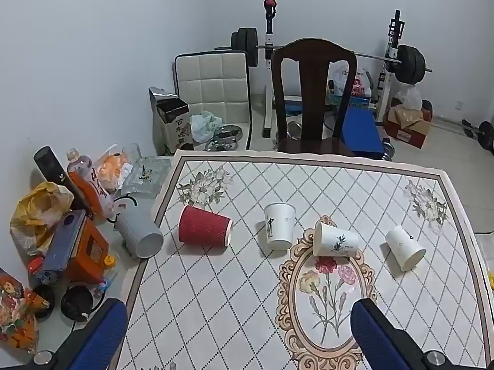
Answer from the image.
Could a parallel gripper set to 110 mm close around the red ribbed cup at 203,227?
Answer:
Yes
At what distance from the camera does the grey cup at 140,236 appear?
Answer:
Its depth is about 56.7 cm.
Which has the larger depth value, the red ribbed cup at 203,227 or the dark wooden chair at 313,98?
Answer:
The dark wooden chair.
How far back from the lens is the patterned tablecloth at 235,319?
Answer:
51.4 cm or so.
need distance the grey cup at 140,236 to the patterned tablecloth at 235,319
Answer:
~26.9 cm
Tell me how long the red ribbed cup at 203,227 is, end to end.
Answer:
About 11.1 cm.
